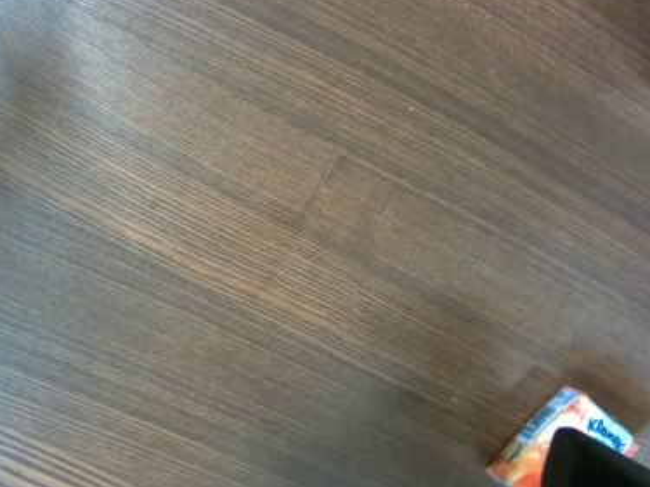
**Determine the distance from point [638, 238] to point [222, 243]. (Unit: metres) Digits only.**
0.259

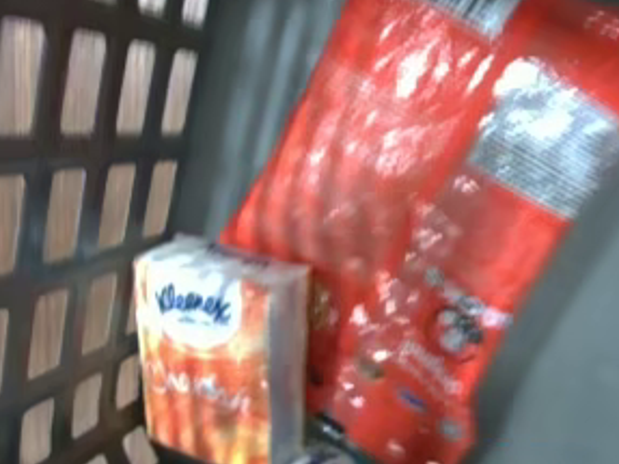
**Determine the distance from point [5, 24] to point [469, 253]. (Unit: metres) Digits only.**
0.128

